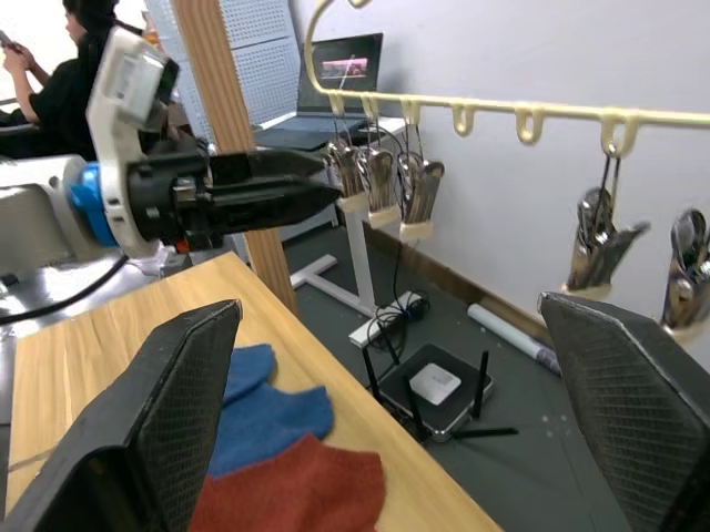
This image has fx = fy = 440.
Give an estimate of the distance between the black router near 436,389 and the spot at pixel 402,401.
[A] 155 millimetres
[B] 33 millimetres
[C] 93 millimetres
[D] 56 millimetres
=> C
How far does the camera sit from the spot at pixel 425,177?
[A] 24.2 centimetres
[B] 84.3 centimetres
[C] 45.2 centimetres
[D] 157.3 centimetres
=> A
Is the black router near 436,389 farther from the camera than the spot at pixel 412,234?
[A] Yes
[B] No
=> A
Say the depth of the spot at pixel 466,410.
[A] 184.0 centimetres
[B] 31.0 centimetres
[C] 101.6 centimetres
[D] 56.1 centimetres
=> C
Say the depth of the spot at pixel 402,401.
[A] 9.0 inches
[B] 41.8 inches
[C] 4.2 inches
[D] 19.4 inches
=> B
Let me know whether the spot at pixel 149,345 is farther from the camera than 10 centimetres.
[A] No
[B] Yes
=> A
